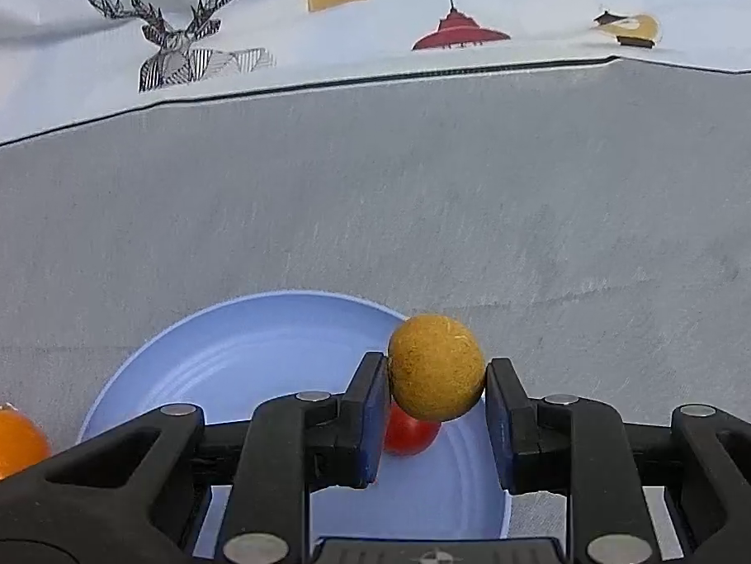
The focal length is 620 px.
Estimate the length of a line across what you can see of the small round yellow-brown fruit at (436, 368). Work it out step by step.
Real span ≈ 2.5 cm
Opposite edges: (436, 314), (436, 421)
Span in the image = 421 − 314 = 107 px
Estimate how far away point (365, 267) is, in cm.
34.7
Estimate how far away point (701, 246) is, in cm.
34.4
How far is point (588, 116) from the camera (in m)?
0.423
